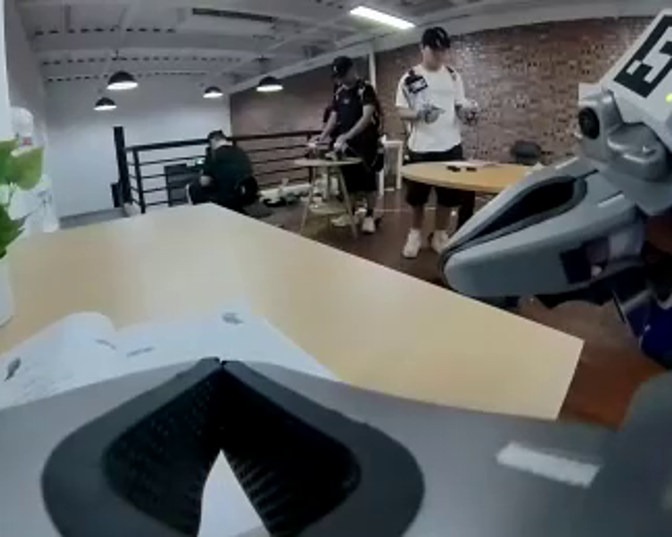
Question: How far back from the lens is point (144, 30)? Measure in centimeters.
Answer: 346.5

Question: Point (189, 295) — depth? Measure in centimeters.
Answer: 41.8

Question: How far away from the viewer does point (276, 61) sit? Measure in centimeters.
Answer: 518.2

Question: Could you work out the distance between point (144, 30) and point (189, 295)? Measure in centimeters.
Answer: 567.0

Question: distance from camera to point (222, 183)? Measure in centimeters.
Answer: 282.2

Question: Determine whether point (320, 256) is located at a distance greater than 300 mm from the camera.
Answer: Yep.

